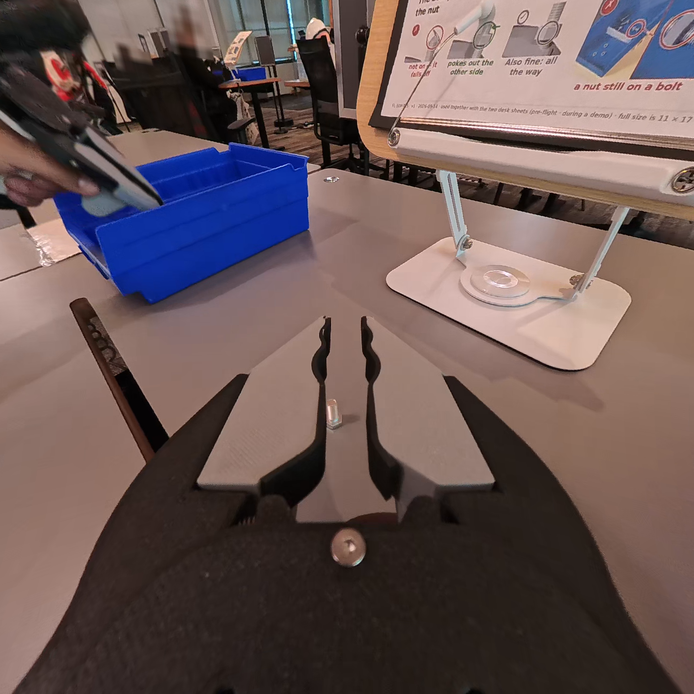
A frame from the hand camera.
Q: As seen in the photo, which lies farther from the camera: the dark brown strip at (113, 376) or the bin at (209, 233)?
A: bin
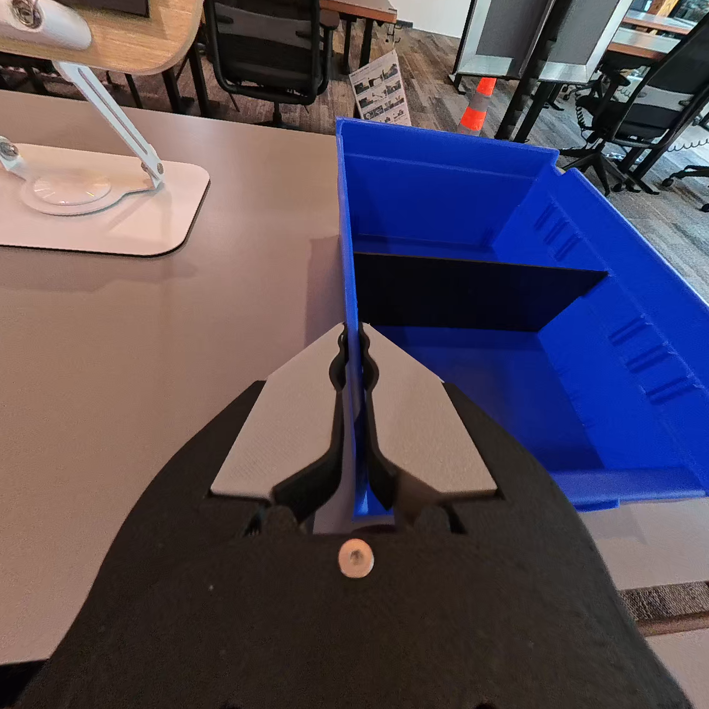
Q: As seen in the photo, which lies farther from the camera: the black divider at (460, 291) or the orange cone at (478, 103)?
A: orange cone
